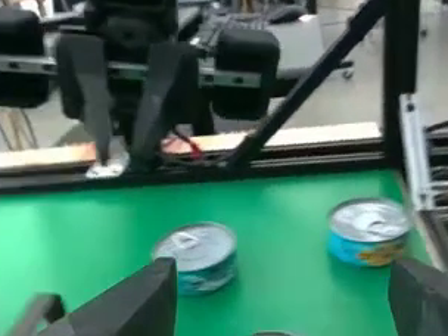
- width check, the tin seen at (370, 224) vs 18cm: is it wider
- no
- What is the depth value of the tin seen at (370, 224)?
- Depth: 48.3cm.
